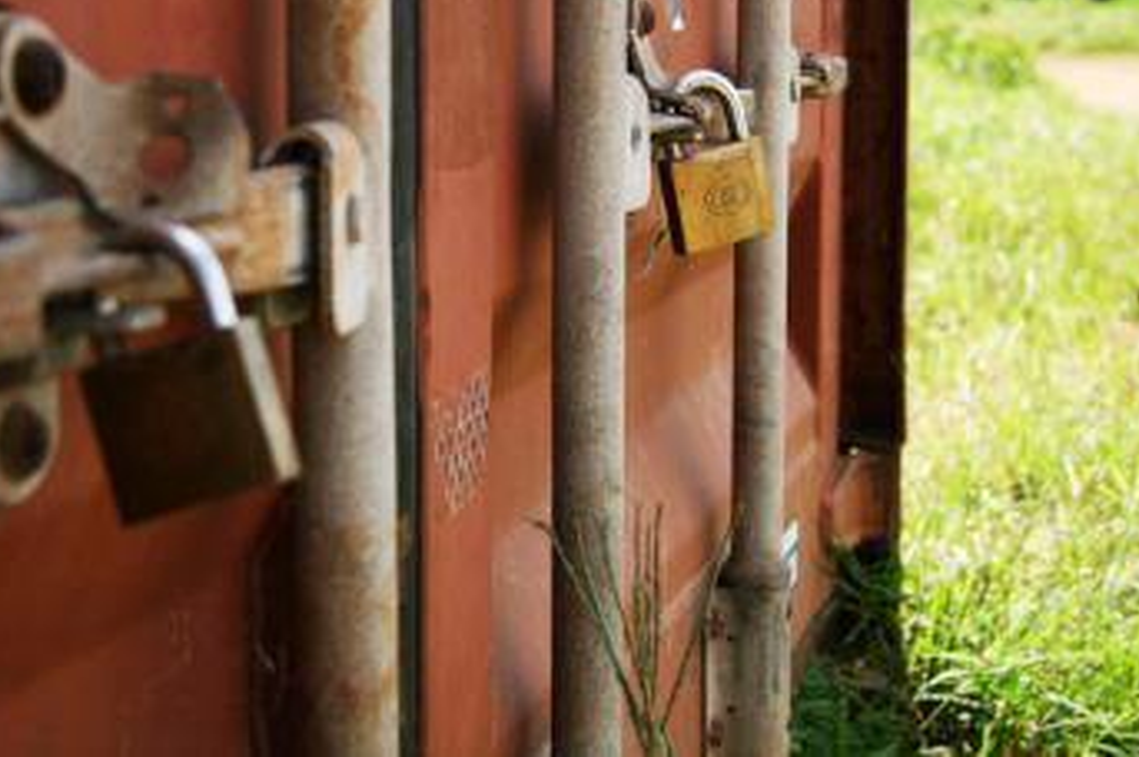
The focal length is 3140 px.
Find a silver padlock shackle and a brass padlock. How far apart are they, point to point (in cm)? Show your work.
Silver padlock shackle: pixel (187, 263), depth ≈ 79.2 cm
Brass padlock: pixel (190, 400), depth ≈ 80.4 cm
Offset across the image ≈ 3.5 cm
Depth offset = 80.4 − 79.2 = 1.2 cm
Total distance = √(offset across the image² + depth offset²) = √(3.5² + 1.2²) = 3.7 cm
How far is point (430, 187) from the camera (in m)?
0.998
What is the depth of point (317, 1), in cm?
88.1
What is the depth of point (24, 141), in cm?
79.2
